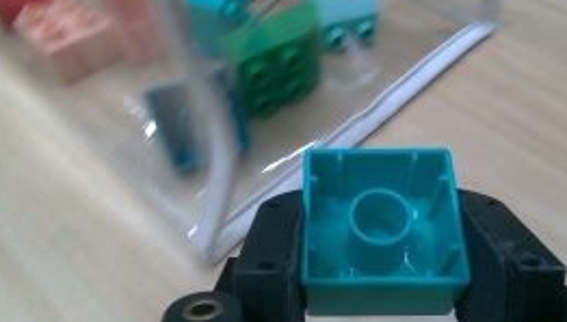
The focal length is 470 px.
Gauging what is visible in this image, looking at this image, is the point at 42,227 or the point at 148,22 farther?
the point at 148,22

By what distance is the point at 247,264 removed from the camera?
0.239 feet

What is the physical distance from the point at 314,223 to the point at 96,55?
0.584 ft

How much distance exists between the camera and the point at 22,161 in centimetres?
20.4

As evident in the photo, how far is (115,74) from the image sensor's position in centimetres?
23.9

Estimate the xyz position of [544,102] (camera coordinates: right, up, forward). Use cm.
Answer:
(12.7, 2.9, 21.9)

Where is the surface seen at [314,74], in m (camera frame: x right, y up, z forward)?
(0.015, 0.040, 0.221)

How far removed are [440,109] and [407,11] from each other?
0.080 m

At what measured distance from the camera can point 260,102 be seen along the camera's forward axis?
21.1 centimetres

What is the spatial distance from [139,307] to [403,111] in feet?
0.455

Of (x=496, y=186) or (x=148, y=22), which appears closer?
(x=496, y=186)

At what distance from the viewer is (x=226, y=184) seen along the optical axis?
145 millimetres

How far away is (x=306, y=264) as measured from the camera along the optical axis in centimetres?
8.5

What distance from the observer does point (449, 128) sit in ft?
0.686

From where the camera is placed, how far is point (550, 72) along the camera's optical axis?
0.233 metres

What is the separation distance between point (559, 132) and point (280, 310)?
0.189 metres

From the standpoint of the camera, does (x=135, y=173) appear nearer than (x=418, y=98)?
Yes
